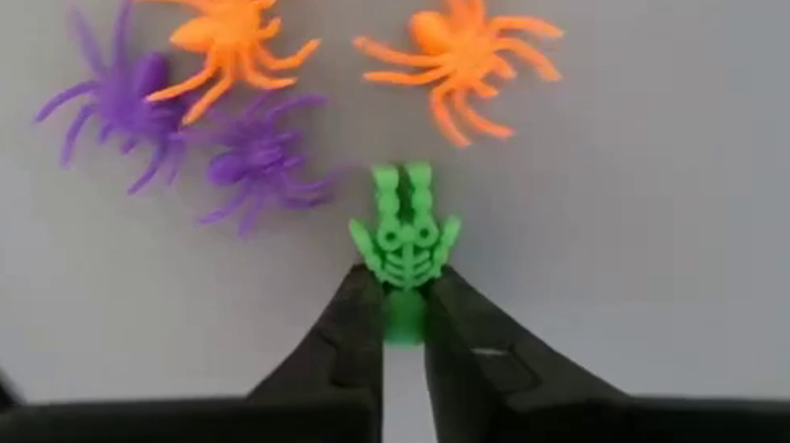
Measured from the fingertips in the gripper frame, the small green skeleton trinket at (x=406, y=240) lies 0.1 inches left, 0.6 inches up and 0.2 inches back.
